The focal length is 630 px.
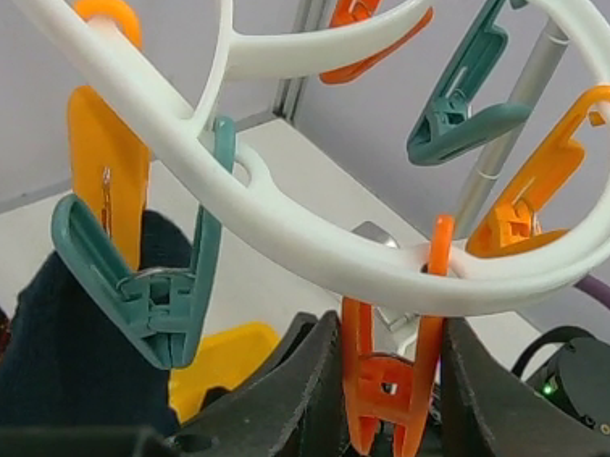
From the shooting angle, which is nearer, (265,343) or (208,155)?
(208,155)

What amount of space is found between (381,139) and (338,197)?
0.117 meters

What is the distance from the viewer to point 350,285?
0.379ft

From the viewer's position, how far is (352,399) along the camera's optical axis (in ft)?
0.474

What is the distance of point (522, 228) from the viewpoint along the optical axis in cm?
18.8

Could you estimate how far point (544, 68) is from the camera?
45.0cm

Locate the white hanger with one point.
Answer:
(307, 239)

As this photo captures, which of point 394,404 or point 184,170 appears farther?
point 394,404

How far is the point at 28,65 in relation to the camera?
65.6 cm

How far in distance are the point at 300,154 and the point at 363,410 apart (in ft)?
2.547

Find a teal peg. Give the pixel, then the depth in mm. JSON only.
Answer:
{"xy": [137, 296], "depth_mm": 141}

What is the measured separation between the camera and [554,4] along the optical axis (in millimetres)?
173

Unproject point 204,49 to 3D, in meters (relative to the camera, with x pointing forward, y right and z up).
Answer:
(0.810, -0.122, 0.221)

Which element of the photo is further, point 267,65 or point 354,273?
point 267,65

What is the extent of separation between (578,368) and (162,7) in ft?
2.037

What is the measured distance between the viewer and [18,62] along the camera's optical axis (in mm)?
647

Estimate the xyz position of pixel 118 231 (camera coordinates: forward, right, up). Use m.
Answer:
(0.148, -0.041, -0.001)

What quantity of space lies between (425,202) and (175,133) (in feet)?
2.613

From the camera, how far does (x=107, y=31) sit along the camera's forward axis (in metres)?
0.124

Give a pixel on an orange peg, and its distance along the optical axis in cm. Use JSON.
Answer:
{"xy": [384, 385], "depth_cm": 14.4}
